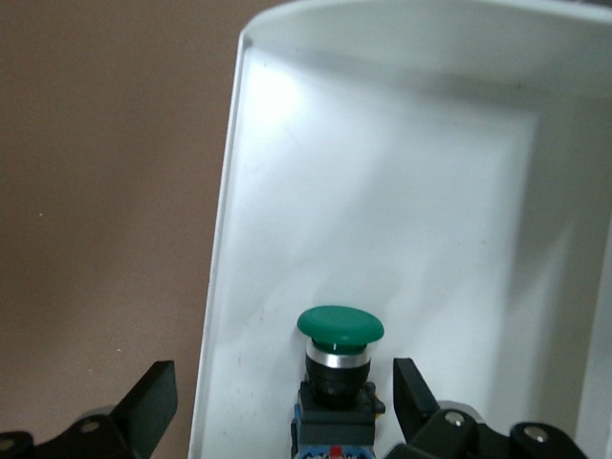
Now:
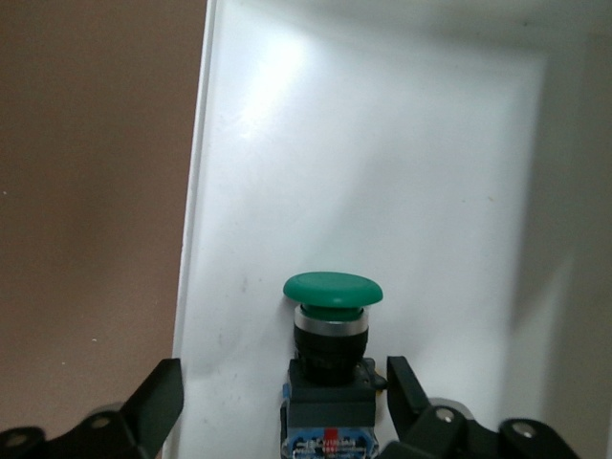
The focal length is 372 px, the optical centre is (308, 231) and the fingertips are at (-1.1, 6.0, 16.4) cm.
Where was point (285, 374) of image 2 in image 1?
[296, 395]
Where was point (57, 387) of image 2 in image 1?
[84, 392]
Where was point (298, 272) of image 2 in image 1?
[310, 306]
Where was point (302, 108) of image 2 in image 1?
[316, 157]
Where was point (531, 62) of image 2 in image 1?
[524, 116]
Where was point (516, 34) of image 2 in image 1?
[511, 96]
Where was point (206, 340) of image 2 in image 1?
[226, 362]
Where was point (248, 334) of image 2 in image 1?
[263, 358]
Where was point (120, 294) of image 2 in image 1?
[142, 308]
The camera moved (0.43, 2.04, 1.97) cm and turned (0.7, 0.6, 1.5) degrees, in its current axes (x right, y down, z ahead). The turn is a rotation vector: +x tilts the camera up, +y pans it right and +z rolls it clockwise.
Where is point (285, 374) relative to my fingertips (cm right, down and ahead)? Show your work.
Match in image 1: (296, 395)
Lens distortion: small
Corrected for the turn = (296, 395) rotated by (-0.7, -0.6, -1.5) degrees = (296, 401)
Shift in y = 401 - 374 = 27 px
Pixels from centre = 401 - 231 = 170 px
Depth = (focal length * move down - pixels from centre * move ahead) / shift = (372 * 2.04 - 170 * 1.97) / 27 = (758.88 - 334.9) / 27 = 423.98 / 27 = 15.7 cm
Right of the camera = (x - centre x) * depth / focal length = (285 - 308) * 15.7 / 372 = -1.0 cm
Down from the camera = (y - centre y) * depth / focal length = (374 - 231) * 15.7 / 372 = 6.0 cm
Offset = (right, down, depth) - fingertips = (-1.0, 6.0, 15.7) - (-1.1, 6.0, 16.4) = (0.1, 0.0, -0.7) cm
Would the fingertips close on that exact spot? yes
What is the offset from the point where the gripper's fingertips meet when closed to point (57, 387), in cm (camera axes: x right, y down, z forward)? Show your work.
Match in image 1: (84, 392)
Lens distortion: small
Corrected for the turn = (84, 392) rotated by (-0.7, -0.6, -1.5) degrees = (82, 404)
Shift in x = 82 - 57 = 25 px
Pixels from centre = 82 - 308 = -226 px
Depth = (focal length * move right - pixels from centre * move ahead) / shift = (372 * 0.43 - (-226) * 1.97) / 25 = (159.96 - (-445.22)) / 25 = 605.18 / 25 = 24.2 cm
Right of the camera: about -16.5 cm
Down from the camera: about 10.4 cm
Offset = (right, down, depth) - fingertips = (-16.5, 10.4, 24.2) - (-1.1, 6.0, 16.4) = (-15.4, 4.4, 7.8) cm
Would the fingertips close on that exact spot? no
